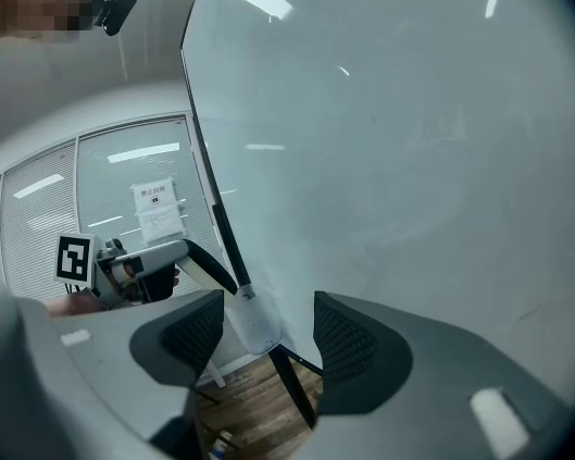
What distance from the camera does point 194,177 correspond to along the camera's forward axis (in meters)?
1.210

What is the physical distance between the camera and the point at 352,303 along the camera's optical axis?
0.077 m

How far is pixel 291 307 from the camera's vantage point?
0.219 metres

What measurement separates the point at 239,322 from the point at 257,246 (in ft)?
0.386

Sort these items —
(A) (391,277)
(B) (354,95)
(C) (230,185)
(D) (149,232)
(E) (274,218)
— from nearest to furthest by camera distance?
(B) (354,95) < (A) (391,277) < (E) (274,218) < (C) (230,185) < (D) (149,232)

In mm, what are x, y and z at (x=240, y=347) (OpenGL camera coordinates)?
(-374, -1019, -1226)

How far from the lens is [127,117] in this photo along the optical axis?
2.886 ft

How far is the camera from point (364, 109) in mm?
83

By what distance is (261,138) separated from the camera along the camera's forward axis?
161 mm

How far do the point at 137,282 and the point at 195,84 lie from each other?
419 mm

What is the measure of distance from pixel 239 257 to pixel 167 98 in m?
1.927

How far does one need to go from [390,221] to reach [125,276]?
0.278 metres

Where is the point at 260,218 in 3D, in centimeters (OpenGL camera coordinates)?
(-3.5, 1.5, -21.1)

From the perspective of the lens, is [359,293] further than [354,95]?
Yes

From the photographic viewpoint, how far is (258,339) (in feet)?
0.733

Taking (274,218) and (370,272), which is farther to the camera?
(274,218)

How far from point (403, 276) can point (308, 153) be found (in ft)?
0.375

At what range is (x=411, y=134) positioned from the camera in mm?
71

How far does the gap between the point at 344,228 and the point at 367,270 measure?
0.119 feet

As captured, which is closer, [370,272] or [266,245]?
[370,272]

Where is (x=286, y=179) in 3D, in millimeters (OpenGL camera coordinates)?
(-1, 48, -154)

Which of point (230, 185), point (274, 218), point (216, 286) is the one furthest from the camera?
point (230, 185)

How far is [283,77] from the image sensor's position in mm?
111
